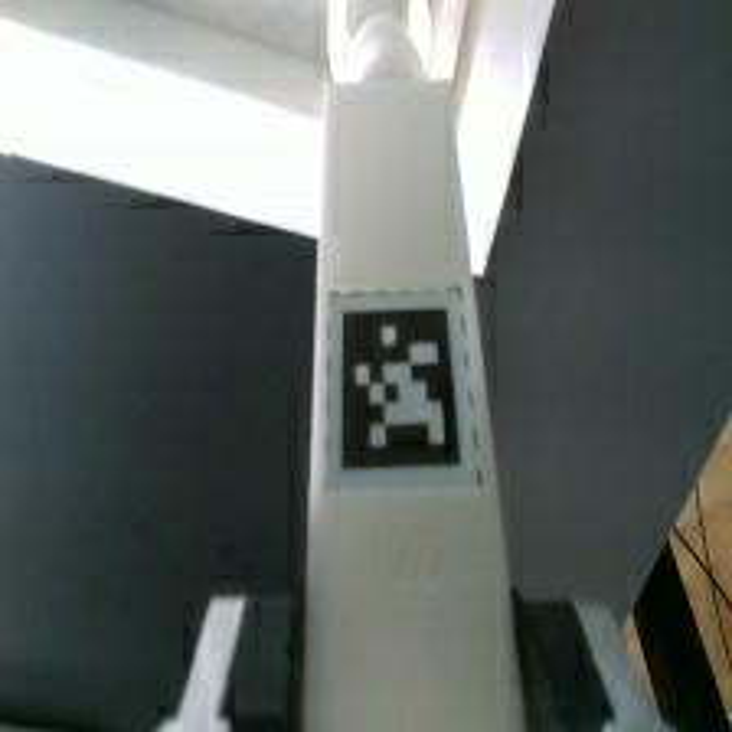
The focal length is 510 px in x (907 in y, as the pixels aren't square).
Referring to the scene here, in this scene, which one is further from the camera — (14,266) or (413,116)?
(14,266)

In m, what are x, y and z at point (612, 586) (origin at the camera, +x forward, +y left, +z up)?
(0.327, -0.152, -0.080)

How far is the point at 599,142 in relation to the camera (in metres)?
0.213

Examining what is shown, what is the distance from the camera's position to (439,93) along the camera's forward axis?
0.105 metres

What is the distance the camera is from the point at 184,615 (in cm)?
31.7

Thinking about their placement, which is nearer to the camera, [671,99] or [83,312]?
[671,99]

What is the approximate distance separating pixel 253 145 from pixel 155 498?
0.496 feet

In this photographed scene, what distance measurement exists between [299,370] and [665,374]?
184 millimetres

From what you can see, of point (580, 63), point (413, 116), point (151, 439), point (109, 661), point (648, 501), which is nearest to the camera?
point (413, 116)

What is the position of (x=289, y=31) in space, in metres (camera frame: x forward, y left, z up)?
(0.187, 0.030, 0.067)

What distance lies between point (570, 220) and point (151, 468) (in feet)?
0.709

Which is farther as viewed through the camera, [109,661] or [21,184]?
[109,661]

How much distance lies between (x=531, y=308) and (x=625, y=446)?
8.3cm

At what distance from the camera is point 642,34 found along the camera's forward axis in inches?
7.75

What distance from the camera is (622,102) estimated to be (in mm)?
207

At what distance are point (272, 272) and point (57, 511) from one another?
0.494 feet

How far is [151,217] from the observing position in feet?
0.709

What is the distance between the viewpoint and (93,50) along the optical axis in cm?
16.4

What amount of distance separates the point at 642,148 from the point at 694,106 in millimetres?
21

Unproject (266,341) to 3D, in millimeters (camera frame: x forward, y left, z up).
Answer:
(243, 49, 5)

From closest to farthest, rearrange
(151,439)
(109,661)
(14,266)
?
(14,266) → (151,439) → (109,661)

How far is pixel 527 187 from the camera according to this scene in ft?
0.718

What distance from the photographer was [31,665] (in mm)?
330
